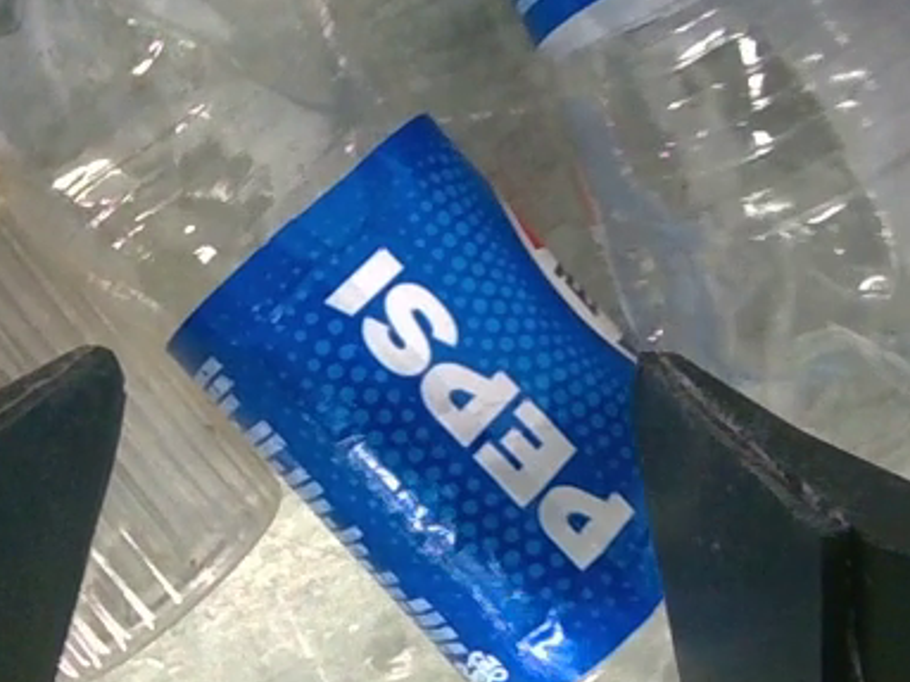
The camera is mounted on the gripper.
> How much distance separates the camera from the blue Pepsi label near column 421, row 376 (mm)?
146 millimetres or so.
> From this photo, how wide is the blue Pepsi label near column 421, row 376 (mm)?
It measures about 51 millimetres.
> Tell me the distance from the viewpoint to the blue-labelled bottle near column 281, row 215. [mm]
It's 154 millimetres away.
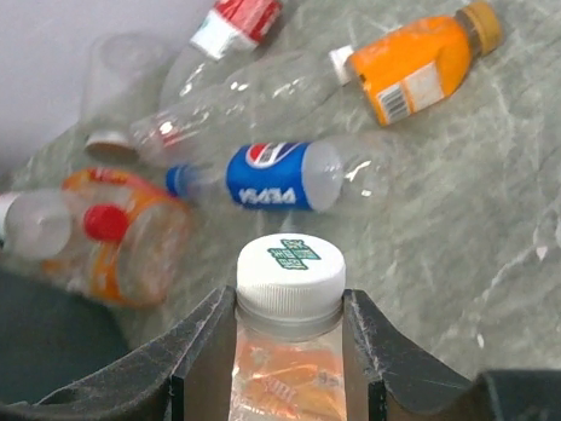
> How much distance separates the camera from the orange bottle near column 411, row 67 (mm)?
395 millimetres or so.
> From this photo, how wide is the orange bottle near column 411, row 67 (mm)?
It measures about 63 millimetres.
